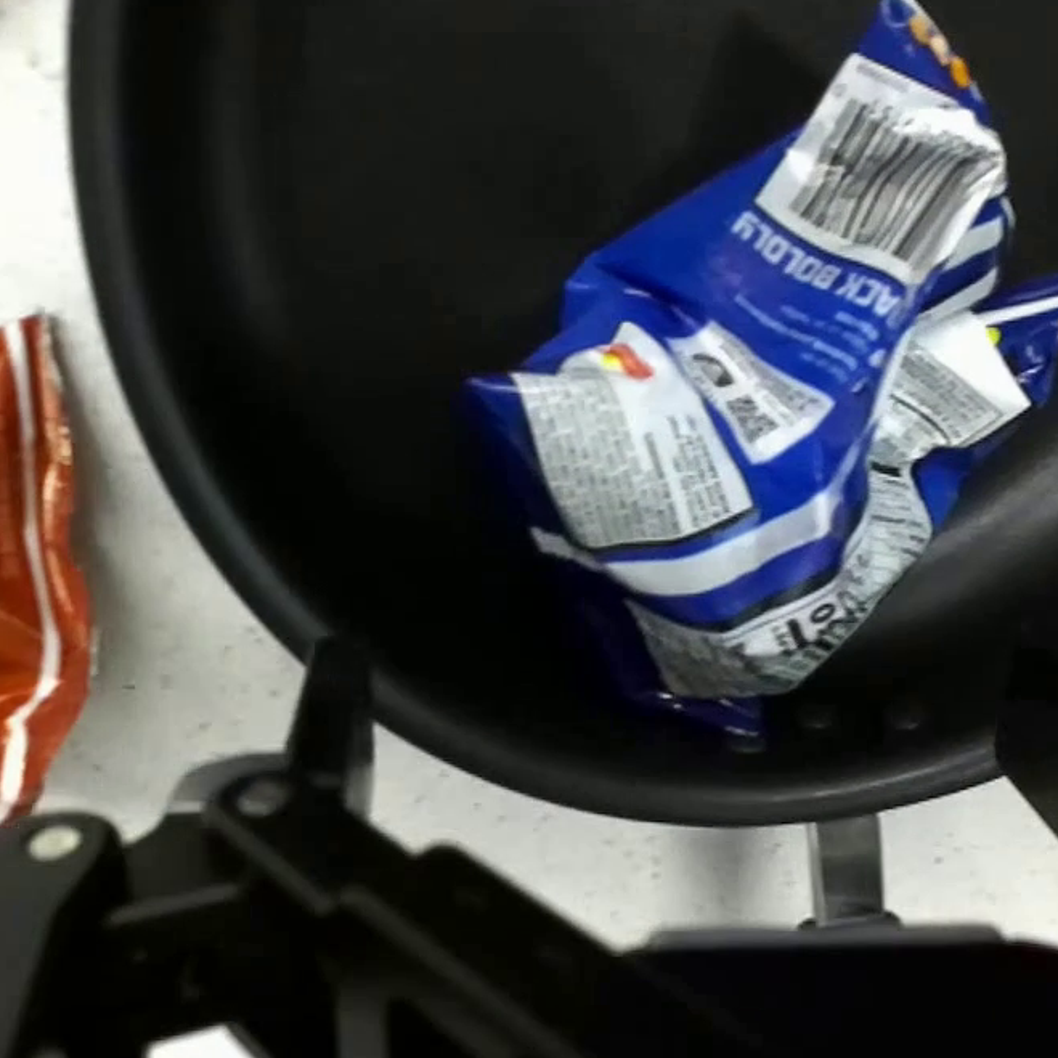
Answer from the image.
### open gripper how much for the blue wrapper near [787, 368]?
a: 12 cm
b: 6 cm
a

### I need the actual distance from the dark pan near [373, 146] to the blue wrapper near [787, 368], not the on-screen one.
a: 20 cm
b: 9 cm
b

